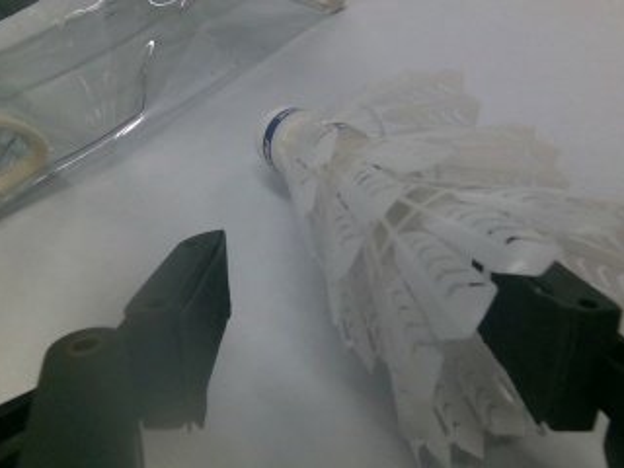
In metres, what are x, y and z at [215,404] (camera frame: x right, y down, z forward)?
(-0.027, 0.047, 0.118)

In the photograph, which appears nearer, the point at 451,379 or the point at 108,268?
the point at 451,379

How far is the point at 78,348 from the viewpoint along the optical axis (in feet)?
0.210

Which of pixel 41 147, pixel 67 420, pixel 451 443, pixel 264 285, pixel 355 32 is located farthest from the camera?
pixel 355 32

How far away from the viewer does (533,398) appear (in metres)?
0.073

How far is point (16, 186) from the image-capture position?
0.628 ft

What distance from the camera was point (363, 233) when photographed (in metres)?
0.079

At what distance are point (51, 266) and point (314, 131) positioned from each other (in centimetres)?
12.2

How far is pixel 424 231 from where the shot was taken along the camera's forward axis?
7.3 centimetres

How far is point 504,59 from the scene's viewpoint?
0.615 feet

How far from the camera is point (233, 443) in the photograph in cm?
11.0

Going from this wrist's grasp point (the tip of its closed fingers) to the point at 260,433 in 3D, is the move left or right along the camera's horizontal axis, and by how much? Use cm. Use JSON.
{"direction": "left", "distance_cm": 2.2}

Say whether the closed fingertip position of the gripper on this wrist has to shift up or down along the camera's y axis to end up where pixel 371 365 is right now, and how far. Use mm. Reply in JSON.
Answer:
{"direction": "down", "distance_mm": 29}

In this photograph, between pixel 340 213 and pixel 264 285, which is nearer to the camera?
pixel 340 213

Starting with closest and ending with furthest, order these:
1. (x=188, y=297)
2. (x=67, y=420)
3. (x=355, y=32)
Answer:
(x=67, y=420) < (x=188, y=297) < (x=355, y=32)

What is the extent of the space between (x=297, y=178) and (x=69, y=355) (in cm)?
6.9

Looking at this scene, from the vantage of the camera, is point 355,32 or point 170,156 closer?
point 170,156

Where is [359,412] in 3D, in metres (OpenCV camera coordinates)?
(0.012, 0.046, 0.109)

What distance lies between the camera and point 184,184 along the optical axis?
18.1 centimetres

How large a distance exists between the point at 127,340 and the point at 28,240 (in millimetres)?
146

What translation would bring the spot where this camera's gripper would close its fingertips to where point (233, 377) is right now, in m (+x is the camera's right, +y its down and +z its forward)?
(-0.031, 0.035, 0.009)

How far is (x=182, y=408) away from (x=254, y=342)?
57 mm

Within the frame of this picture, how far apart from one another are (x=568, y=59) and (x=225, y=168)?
0.502 ft

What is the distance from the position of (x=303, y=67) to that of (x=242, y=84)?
3.3 centimetres

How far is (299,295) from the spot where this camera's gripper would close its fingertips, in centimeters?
2.9

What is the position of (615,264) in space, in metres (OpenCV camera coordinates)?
(0.068, 0.007, 0.095)

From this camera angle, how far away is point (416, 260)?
7.0 centimetres
